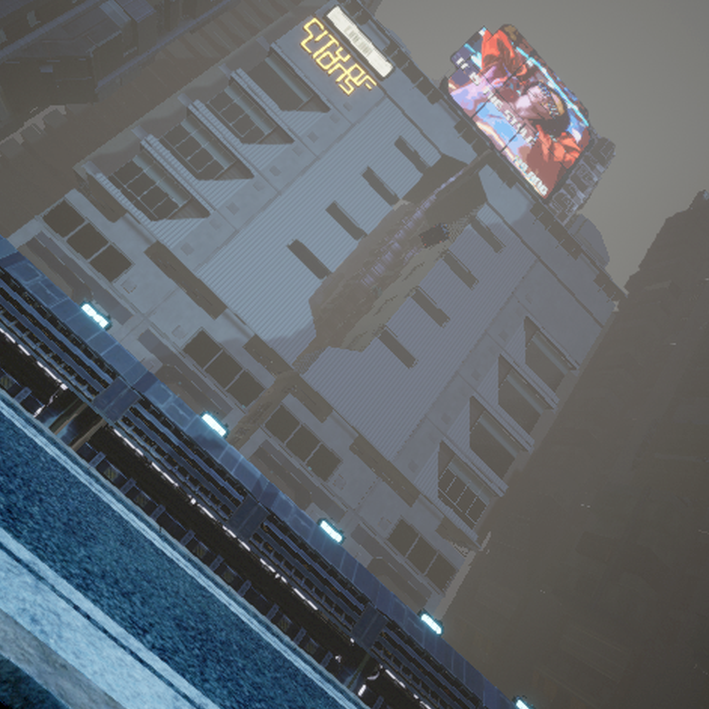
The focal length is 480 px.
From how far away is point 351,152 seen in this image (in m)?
49.7

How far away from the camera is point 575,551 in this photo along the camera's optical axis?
51.5 m

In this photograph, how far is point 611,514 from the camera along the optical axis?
46777 mm

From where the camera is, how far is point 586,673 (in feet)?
139

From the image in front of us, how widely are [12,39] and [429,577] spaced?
5762 cm

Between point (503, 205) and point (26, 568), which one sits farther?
point (503, 205)

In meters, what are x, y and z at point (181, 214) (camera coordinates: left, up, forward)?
(16.02, 12.99, 42.53)

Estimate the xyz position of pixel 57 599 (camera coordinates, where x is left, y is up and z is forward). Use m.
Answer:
(1.64, -1.34, 2.66)

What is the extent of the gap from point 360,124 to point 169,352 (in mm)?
31518

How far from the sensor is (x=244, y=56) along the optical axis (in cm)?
4923

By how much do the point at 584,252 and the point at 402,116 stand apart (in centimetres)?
2787

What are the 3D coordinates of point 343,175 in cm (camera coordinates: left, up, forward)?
(118, 1886, 4905)

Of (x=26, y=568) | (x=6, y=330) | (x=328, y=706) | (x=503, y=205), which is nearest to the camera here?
(x=26, y=568)

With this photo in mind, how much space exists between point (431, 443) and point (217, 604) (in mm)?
45228

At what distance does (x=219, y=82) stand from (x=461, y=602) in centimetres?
6279

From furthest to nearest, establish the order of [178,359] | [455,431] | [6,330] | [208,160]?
1. [455,431]
2. [208,160]
3. [178,359]
4. [6,330]

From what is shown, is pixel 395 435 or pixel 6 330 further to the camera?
pixel 395 435

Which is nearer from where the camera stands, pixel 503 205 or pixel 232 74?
pixel 232 74

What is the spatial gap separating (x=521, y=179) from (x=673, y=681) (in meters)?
48.4

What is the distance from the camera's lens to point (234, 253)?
43.6m

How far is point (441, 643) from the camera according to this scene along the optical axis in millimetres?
19869

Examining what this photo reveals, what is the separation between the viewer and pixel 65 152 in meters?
51.4

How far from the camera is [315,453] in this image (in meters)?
45.0
